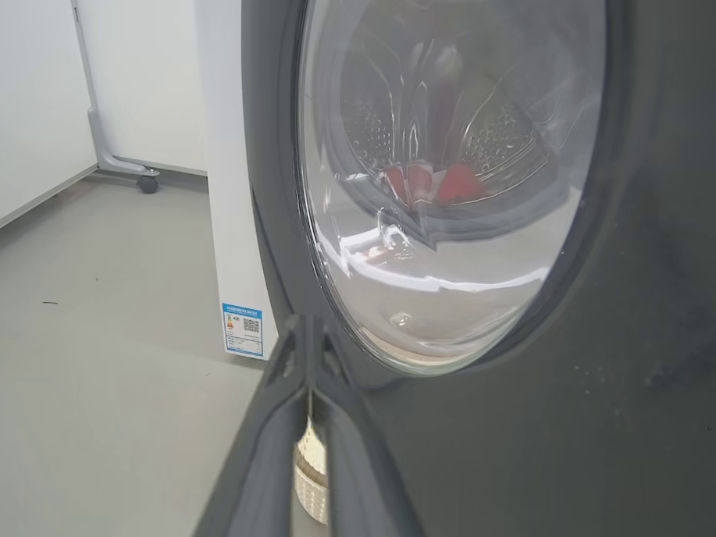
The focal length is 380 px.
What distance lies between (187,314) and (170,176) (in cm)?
64.8

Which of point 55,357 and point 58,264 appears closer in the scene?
point 55,357

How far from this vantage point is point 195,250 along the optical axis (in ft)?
2.92

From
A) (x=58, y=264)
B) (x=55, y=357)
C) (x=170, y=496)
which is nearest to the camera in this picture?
(x=170, y=496)

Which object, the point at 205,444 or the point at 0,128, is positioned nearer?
the point at 205,444

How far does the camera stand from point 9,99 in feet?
2.46

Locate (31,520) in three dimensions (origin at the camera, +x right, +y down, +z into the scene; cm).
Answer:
(-37.4, 29.0, 36.9)

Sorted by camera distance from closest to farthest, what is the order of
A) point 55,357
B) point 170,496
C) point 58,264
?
1. point 170,496
2. point 55,357
3. point 58,264

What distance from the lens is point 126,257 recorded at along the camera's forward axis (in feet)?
2.72

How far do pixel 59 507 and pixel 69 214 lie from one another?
2.718 feet

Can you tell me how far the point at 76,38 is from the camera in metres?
0.93

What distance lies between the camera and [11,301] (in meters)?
0.65

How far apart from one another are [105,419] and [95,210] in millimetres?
717

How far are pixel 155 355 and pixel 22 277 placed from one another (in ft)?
1.32

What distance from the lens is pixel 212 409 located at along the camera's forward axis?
1.778ft

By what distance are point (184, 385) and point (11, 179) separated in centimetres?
68.6

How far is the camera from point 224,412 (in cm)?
54.1

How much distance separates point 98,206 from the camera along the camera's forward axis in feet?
3.30

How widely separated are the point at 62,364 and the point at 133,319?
0.14 metres

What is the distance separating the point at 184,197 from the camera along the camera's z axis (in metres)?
1.12

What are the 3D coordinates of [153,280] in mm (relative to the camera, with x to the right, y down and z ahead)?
(-439, 26, 771)

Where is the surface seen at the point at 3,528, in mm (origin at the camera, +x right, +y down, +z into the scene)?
(-400, 294, 355)
